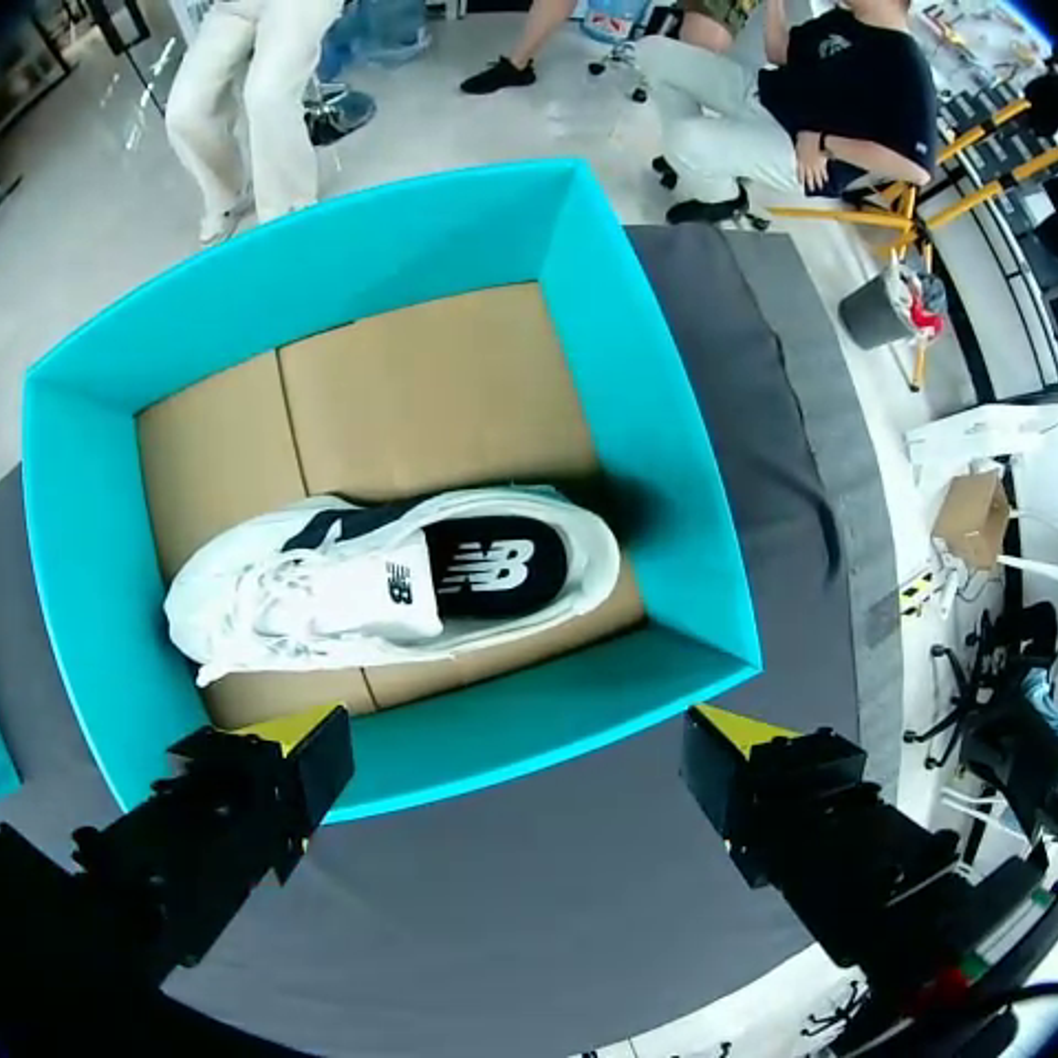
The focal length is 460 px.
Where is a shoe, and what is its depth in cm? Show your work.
Position in the image: (325, 583)
Edges: (384, 505), (401, 663)
Apparent span = √((401 - 384)² + (663 - 505)²) = 159 px
True span ≈ 8.2 cm
Depth = focal length · true span / apparent span = 460 · 8.2 / 159 = 23.7 cm
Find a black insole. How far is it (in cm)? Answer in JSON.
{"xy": [501, 563], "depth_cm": 27.7}
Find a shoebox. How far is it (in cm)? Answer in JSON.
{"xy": [452, 329], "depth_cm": 31.5}
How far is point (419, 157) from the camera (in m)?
1.053
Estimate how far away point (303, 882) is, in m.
0.305
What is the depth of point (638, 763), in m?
0.346
